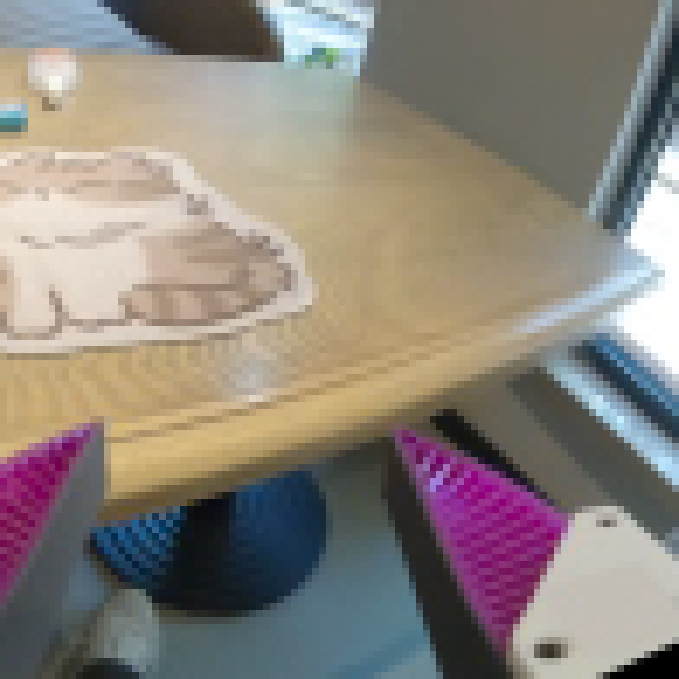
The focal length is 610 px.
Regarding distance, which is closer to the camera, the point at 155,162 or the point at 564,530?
the point at 564,530

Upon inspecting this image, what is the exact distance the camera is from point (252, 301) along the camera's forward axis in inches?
14.93

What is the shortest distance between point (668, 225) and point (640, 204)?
8.5cm

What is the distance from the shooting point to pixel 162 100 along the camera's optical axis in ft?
2.042

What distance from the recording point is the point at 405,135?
0.770 meters

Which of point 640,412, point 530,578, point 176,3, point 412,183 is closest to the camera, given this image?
point 530,578

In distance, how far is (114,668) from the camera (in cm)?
68.4

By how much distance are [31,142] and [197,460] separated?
0.347 metres

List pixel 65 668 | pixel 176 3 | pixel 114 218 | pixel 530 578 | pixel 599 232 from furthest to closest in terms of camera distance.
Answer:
1. pixel 176 3
2. pixel 65 668
3. pixel 599 232
4. pixel 114 218
5. pixel 530 578

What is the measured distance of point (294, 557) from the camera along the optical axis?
113.7cm

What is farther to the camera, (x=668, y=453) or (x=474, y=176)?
(x=668, y=453)

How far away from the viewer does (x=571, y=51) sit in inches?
40.79

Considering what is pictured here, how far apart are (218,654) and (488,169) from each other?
88.4 centimetres

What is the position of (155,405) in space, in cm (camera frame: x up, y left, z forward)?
(-3.5, 8.9, 29.0)

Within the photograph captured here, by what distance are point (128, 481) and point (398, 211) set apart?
383 mm

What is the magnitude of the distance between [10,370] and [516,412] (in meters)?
1.302

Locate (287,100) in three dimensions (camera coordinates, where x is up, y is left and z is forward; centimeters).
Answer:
(31.1, 6.4, 75.0)

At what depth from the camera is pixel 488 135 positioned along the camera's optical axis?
1235 mm

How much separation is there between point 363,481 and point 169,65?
98.2 cm

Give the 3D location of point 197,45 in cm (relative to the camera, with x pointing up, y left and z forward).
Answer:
(77.7, 36.8, 144.5)

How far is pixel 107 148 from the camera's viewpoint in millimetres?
486

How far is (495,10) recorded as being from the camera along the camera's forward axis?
1114 millimetres

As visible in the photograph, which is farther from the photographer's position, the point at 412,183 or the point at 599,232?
the point at 599,232
